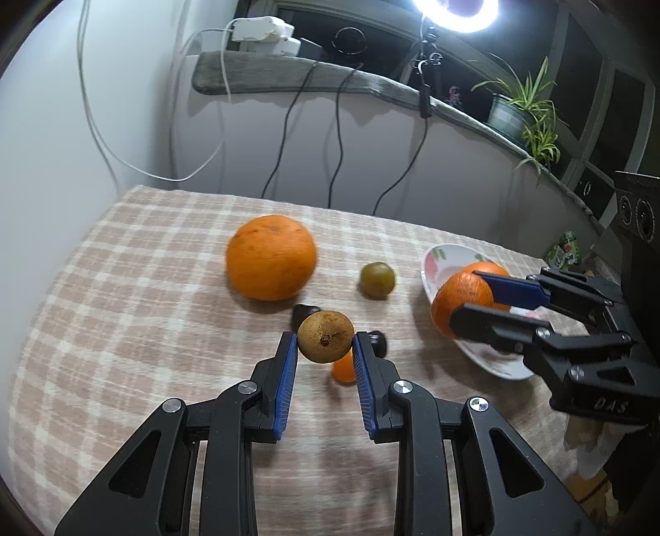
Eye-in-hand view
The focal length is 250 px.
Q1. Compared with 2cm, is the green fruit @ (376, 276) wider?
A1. yes

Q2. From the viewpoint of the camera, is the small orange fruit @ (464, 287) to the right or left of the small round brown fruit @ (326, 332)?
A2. right

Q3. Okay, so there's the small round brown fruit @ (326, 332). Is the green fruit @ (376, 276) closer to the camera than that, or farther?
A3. farther

